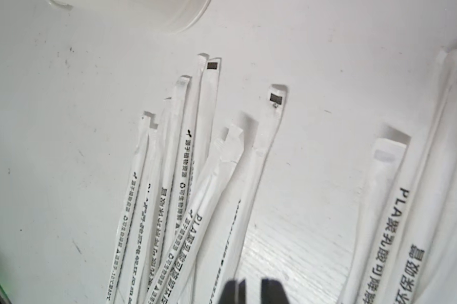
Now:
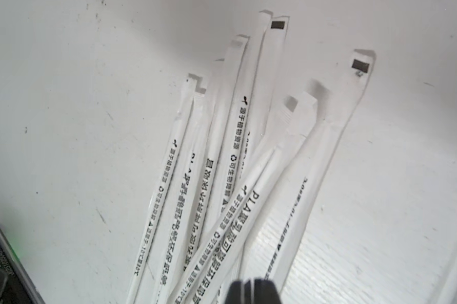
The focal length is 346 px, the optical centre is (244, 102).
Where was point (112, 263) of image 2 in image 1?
[88, 290]
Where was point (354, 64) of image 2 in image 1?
[271, 97]
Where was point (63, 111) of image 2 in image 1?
[41, 151]
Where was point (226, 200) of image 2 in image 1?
[178, 224]
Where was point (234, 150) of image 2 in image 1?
[183, 178]
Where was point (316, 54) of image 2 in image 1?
[242, 90]
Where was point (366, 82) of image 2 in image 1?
[282, 112]
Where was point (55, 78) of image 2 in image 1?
[32, 121]
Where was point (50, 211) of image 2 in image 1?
[32, 246]
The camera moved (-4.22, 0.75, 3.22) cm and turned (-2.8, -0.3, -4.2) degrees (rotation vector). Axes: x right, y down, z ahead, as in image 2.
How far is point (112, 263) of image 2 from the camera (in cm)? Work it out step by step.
Match in image 1: (88, 290)
Lens distortion: small, but non-square pixels can throw off triangulation
Estimated depth ≈ 31.0 cm
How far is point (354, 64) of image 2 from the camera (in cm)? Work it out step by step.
Match in image 1: (271, 97)
Lens distortion: small
With the camera's turn undone = (271, 97) rotated by (2.8, 0.3, 4.2) degrees = (274, 82)
Parallax in x = 274 - 354 = -80 px
Pixels from centre = 274 - 244 = 30 px
Depth = (focal length · move right - pixels from centre · move ahead) / parallax = (346 · (-4.22) - 30 · 3.22) / (-80) = (-1460.12 - 96.6) / (-80) = -1556.72 / (-80) = 19.5 cm
